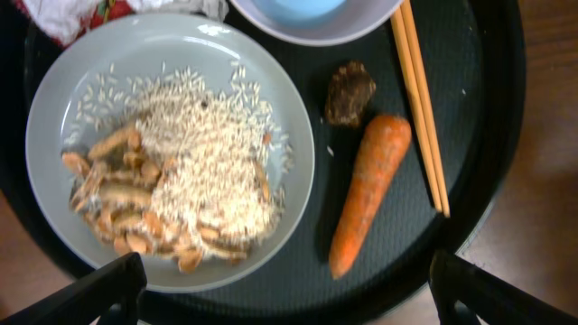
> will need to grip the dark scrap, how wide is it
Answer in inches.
Best guess: 1.2 in.
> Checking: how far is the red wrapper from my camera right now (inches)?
Maybe 7.1 in.
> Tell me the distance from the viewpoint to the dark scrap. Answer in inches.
Depth: 7.7 in.
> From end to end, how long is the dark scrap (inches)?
Roughly 1.8 in at its longest.
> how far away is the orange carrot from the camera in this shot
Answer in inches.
Looks like 8.0 in.
